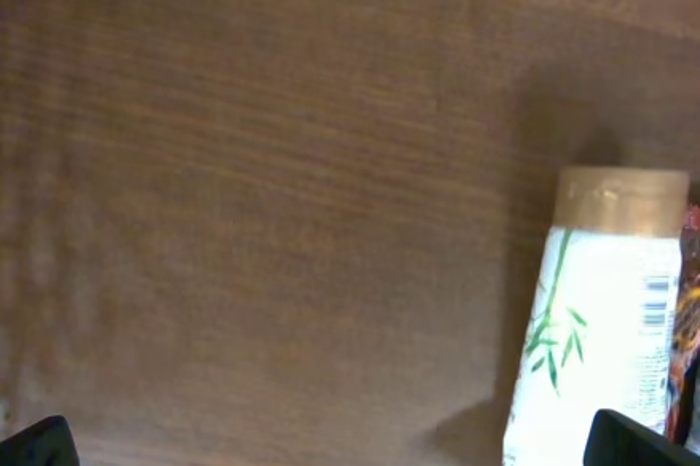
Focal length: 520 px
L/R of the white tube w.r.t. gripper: Right
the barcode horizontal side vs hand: Right
